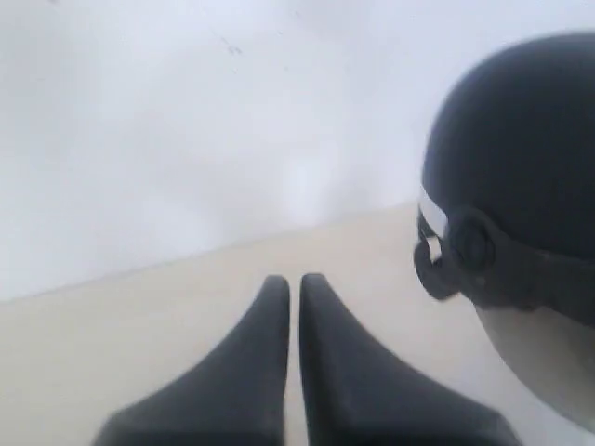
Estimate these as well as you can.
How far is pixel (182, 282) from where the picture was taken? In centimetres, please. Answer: 69.3 cm
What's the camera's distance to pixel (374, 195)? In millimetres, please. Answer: 772 mm
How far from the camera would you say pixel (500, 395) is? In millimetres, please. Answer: 471 mm
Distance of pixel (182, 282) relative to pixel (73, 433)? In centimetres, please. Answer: 24.0 cm
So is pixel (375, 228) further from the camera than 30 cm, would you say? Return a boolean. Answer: true
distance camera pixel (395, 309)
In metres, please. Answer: 0.591 m
